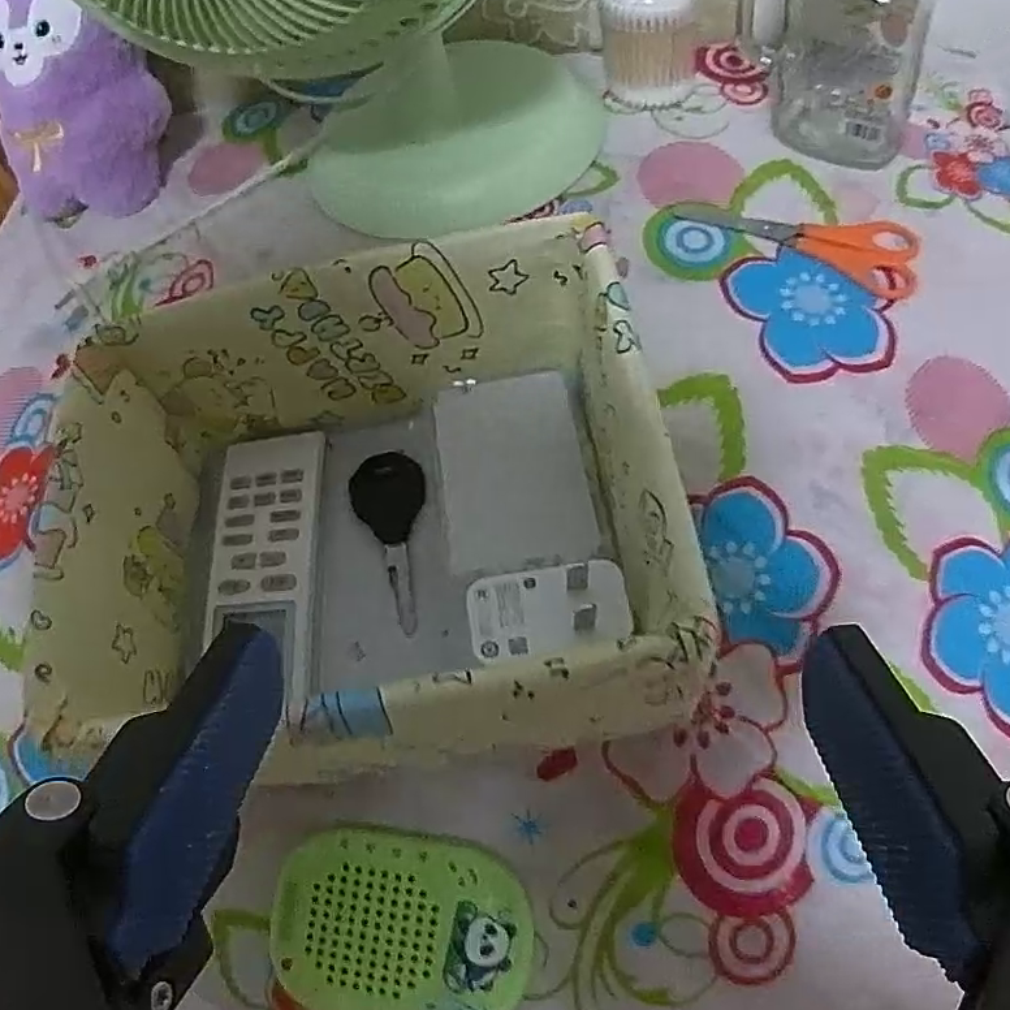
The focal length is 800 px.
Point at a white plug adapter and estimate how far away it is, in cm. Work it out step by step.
Position in the image: (547, 605)
Edge pixels: (469, 625), (627, 597)
Span in the image = sqrt((627 - 469)^2 + (625 - 597)^2) = 160 px
True span ≈ 4.6 cm
Distance = focal length * true span / span in the image = 800 * 4.6 / 160 = 23.0 cm
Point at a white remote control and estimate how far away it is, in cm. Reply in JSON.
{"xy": [260, 535], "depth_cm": 29.0}
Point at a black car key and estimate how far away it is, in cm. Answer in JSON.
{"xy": [388, 504], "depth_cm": 31.4}
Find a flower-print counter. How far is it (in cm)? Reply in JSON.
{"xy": [1001, 366], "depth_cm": 32.5}
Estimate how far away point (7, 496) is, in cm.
35.0
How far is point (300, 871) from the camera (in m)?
0.240
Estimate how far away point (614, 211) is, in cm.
40.0
